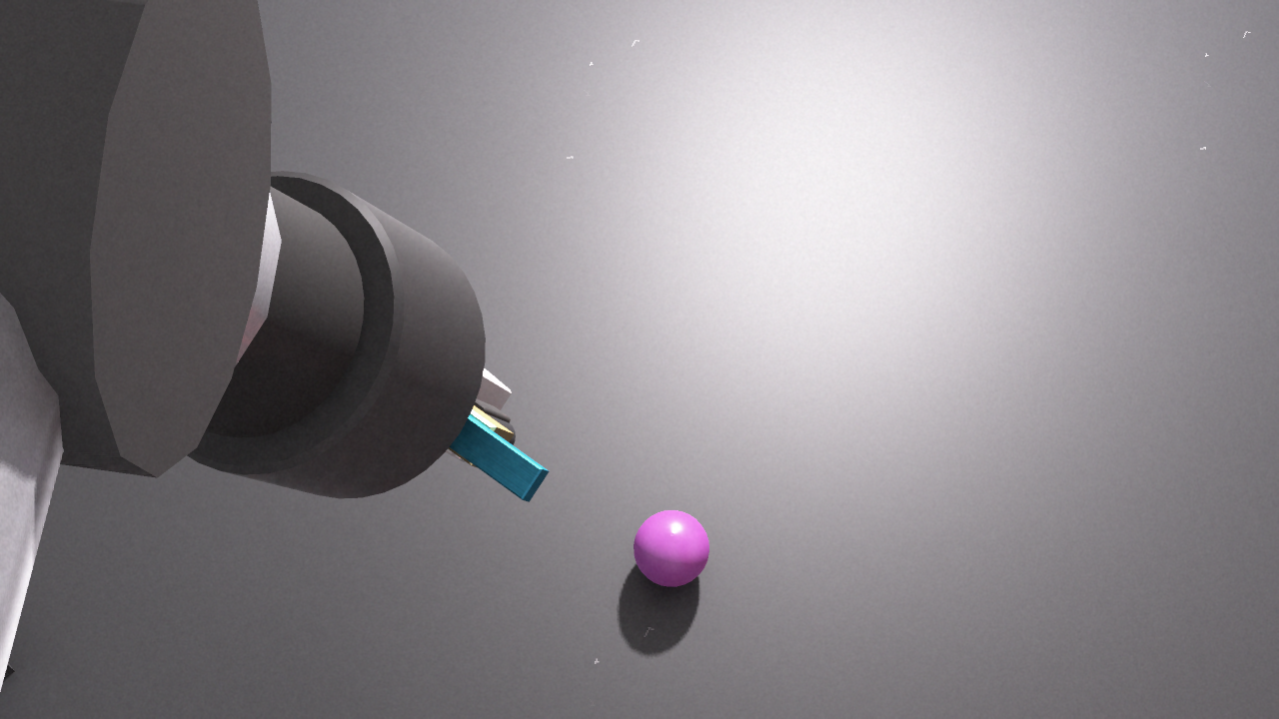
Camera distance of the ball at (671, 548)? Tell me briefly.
656 mm.

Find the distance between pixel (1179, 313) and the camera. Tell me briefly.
About 733 mm.

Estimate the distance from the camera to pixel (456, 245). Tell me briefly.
Looks like 746 mm.

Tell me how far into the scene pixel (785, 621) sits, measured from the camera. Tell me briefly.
About 672 mm.

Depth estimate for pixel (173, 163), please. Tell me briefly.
Maybe 321 mm.

